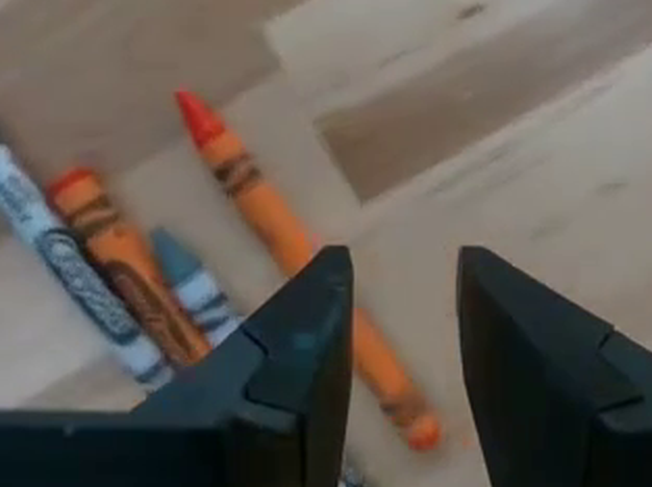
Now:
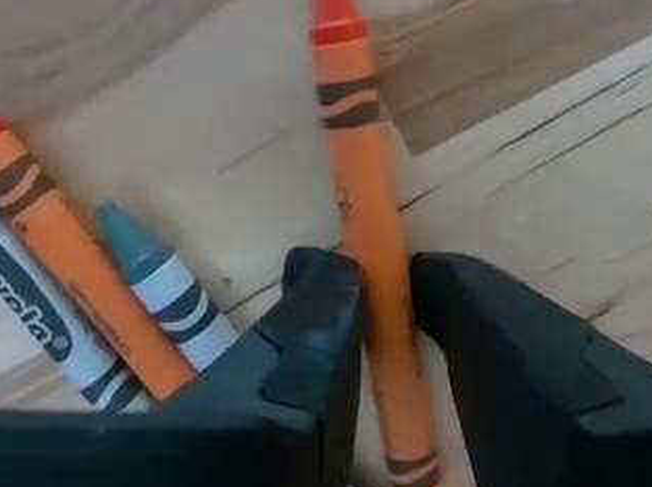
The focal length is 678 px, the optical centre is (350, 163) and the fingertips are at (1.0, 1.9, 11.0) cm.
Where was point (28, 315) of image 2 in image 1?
[96, 312]
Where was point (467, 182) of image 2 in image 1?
[397, 222]
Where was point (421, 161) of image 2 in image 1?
[365, 209]
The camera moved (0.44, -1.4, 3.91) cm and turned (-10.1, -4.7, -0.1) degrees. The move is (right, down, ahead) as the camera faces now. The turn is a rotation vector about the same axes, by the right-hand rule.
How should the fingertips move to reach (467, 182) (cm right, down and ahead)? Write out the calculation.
Match in image 1: (397, 222)
Lens distortion: small
With the camera's turn undone = (397, 222) rotated by (10.1, 4.7, 0.1) degrees = (453, 102)
Shift in y = 102 − 182 = -80 px
Pixels from centre = 102 − 163 = -61 px
Depth = (focal length × move down − pixels from centre × move ahead) / shift = (678 × (-1.4) − (-61) × 3.91) / (-80) = (-949.2 − (-238.51)) / (-80) = -710.69 / (-80) = 8.9 cm
Right of the camera = (x − centre x) × depth / focal length = (467 − 350) × 8.9 / 678 = 1.5 cm
Down from the camera = (y − centre y) × depth / focal length = (182 − 163) × 8.9 / 678 = 0.2 cm
Offset = (right, down, depth) − fingertips = (1.5, 0.2, 8.9) − (1.0, 1.9, 11.0) = (0.5, -1.7, -2.1) cm
Between the fingers? no
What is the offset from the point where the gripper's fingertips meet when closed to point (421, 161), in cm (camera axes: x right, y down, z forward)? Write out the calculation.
Match in image 1: (365, 209)
Lens distortion: small
With the camera's turn undone = (365, 209) rotated by (10.1, 4.7, 0.1) degrees = (421, 89)
Shift in y = 89 − 161 = -72 px
Pixels from centre = 89 − 163 = -74 px
Depth = (focal length × move down − pixels from centre × move ahead) / shift = (678 × (-1.4) − (-74) × 3.91) / (-72) = (-949.2 − (-289.34)) / (-72) = -659.86 / (-72) = 9.2 cm
Right of the camera = (x − centre x) × depth / focal length = (421 − 350) × 9.2 / 678 = 1.0 cm
Down from the camera = (y − centre y) × depth / focal length = (161 − 163) × 9.2 / 678 = 0.0 cm
Offset = (right, down, depth) − fingertips = (1.0, 0.0, 9.2) − (1.0, 1.9, 11.0) = (0.0, -1.9, -1.8) cm
Between the fingers? no
